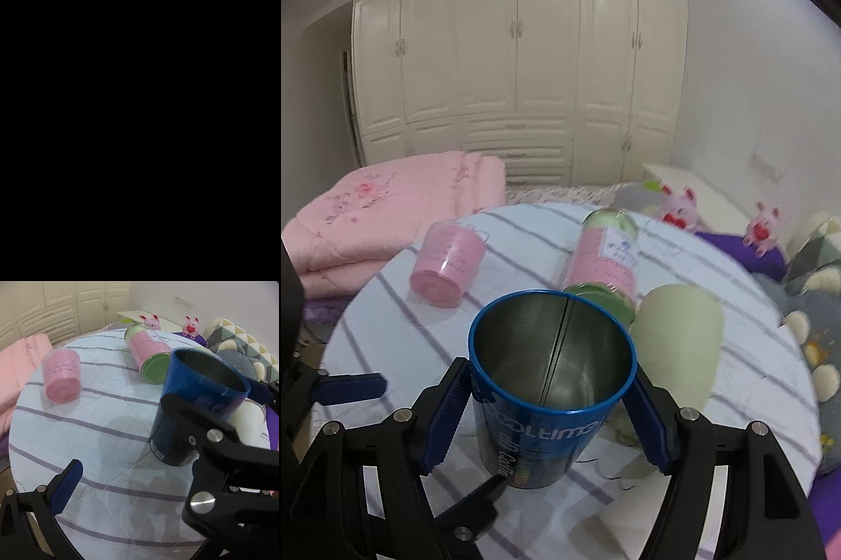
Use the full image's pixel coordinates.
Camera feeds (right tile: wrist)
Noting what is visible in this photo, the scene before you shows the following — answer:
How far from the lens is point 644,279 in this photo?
0.303 m

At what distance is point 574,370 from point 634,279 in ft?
0.402

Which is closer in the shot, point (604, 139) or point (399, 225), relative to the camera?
point (399, 225)

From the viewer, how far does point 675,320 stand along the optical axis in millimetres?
174

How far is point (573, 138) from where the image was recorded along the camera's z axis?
1704mm

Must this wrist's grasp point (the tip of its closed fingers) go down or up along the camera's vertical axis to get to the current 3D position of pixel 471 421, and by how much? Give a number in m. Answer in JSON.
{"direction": "down", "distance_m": 0.060}

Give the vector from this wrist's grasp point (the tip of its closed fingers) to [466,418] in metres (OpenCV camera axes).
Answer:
(-0.062, 0.058, 0.044)

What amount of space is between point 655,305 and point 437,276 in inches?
7.31

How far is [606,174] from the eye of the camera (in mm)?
1915

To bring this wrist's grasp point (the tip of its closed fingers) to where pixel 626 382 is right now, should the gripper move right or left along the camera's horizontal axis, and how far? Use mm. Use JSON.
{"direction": "right", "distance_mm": 31}

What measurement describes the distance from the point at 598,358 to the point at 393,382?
6.96 inches

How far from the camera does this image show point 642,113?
5.235ft

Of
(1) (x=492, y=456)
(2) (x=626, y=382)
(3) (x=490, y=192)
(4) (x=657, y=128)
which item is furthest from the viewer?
(4) (x=657, y=128)

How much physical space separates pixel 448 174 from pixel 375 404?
42.39 inches

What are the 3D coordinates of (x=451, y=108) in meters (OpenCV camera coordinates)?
(-0.717, -1.190, 1.430)

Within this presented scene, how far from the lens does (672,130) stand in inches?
66.38

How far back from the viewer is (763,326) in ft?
0.842

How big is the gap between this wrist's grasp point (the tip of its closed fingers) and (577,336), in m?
0.023

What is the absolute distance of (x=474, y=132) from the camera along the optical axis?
1.581 m

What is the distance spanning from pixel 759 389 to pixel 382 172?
1491mm

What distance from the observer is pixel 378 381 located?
0.451ft

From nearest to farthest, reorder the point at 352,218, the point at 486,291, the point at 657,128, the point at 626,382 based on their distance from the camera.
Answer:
1. the point at 626,382
2. the point at 486,291
3. the point at 352,218
4. the point at 657,128

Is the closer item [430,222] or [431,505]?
[431,505]

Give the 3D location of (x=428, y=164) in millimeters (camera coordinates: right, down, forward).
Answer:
(-633, -578, 1101)

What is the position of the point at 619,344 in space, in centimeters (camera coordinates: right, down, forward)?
(2.6, 2.8, 11.2)

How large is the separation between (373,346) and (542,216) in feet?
0.954

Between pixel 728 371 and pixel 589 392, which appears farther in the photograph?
pixel 728 371
